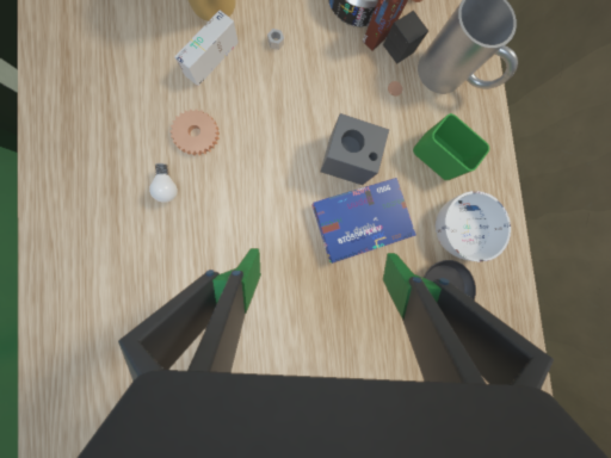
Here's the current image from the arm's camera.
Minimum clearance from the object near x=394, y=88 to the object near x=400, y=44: 1.1 inches
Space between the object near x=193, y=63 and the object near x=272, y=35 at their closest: 1.5 inches
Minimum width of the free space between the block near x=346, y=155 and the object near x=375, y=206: 0.2 inches
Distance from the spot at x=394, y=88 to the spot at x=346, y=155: 6.1 inches
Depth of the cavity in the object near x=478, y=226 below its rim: 1.0 inches
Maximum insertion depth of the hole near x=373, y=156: 0.6 inches
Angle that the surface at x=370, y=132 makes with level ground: 1 deg
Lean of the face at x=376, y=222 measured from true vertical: 90 deg
